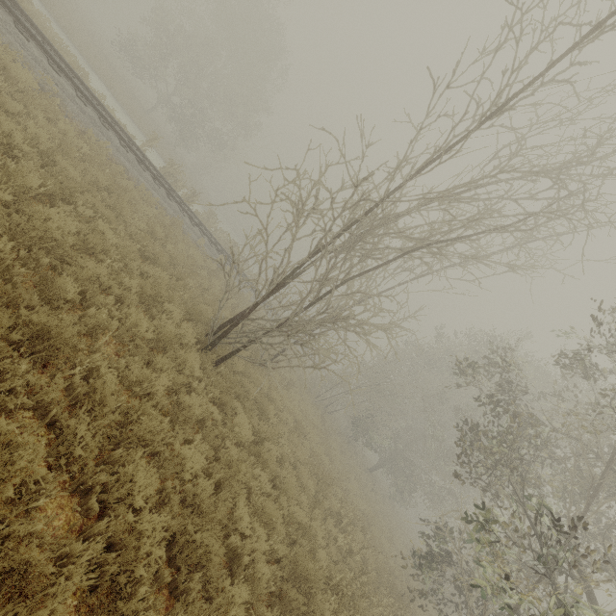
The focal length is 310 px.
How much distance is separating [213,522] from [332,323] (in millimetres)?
5544

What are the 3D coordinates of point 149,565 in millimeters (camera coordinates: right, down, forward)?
(-1805, 2936, 3512)

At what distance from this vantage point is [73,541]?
9.86 ft

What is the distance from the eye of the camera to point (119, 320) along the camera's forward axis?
6.11 meters

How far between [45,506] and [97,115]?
13.8 metres

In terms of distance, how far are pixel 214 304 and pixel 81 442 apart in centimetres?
802

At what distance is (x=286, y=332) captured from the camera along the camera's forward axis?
28.2 ft

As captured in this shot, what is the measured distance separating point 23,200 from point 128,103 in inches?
1074

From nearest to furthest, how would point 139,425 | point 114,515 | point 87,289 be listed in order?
1. point 114,515
2. point 139,425
3. point 87,289

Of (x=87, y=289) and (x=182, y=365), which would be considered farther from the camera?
(x=182, y=365)

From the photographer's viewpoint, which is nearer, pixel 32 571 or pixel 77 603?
pixel 32 571

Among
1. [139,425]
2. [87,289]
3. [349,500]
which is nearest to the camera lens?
[139,425]

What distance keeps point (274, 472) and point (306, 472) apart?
2492mm

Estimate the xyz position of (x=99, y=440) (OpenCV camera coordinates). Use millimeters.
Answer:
(-2532, 1608, 3742)

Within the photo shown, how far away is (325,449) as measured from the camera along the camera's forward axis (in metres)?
15.7

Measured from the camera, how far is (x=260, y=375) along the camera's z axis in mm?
12781

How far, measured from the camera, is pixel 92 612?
9.56 feet

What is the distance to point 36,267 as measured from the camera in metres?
4.88

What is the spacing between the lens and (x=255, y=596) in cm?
470

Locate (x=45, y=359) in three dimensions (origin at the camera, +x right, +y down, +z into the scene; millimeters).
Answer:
(-3293, 647, 3867)

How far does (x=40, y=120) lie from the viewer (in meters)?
7.76

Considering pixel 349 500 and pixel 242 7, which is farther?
pixel 242 7
